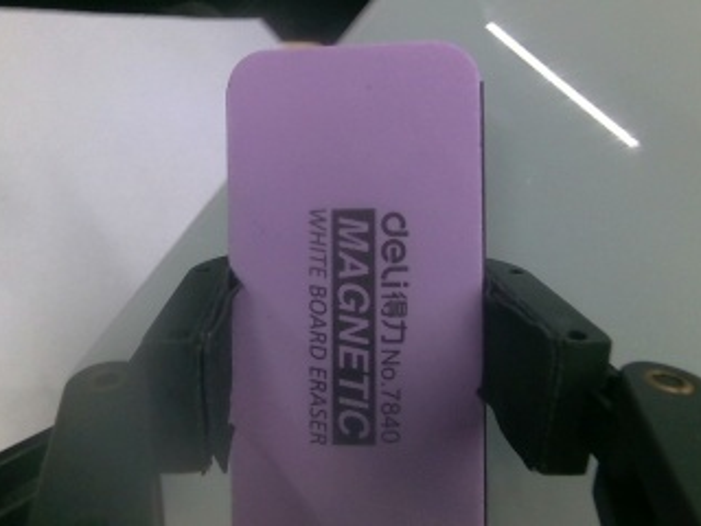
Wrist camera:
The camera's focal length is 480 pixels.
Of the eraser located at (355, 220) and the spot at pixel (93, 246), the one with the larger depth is the spot at pixel (93, 246).
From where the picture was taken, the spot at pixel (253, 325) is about 8.2 cm away.
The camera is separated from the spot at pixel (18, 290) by 21.4 cm.
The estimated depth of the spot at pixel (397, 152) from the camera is 8.3 cm.
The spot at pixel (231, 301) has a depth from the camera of 8.1 cm.
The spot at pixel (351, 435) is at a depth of 8.0 cm.
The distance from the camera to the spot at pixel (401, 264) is 8.2 cm.
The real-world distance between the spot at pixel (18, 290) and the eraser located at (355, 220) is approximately 20.8 cm.
